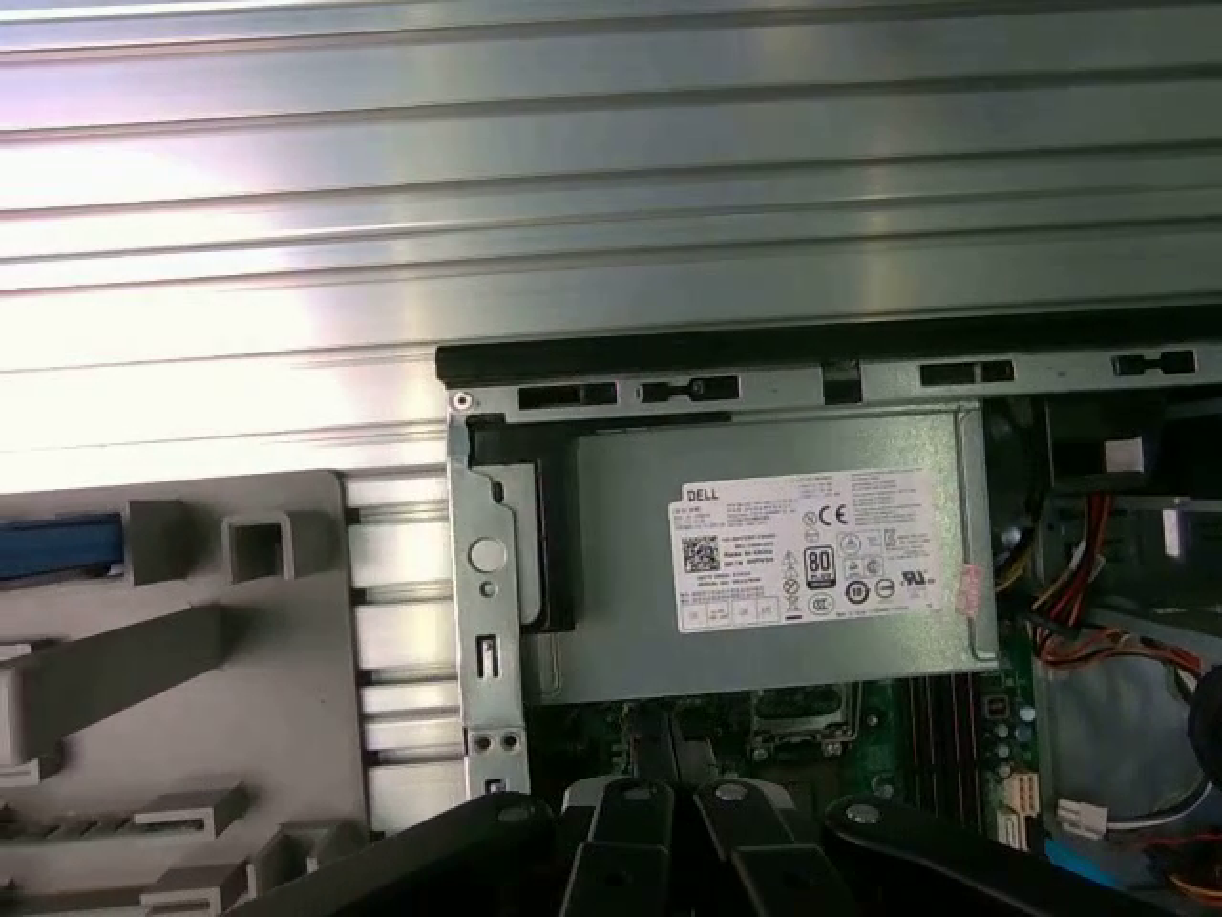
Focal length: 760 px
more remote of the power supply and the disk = The disk.
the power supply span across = 7.8 cm.
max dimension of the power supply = 11.9 cm.
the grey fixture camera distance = 36.0 cm.
